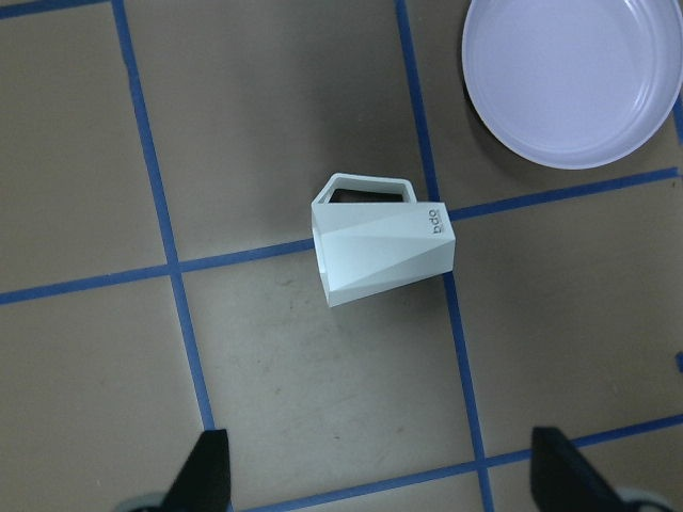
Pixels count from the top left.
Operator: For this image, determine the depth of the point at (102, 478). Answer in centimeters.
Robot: ~44.6 centimeters
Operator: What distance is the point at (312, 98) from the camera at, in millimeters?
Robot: ~433 millimeters
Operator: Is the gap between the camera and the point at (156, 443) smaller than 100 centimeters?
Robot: yes
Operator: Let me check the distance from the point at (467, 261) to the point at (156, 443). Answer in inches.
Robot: ~12.9 inches
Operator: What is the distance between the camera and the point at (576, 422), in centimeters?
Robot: ~47.4 centimeters
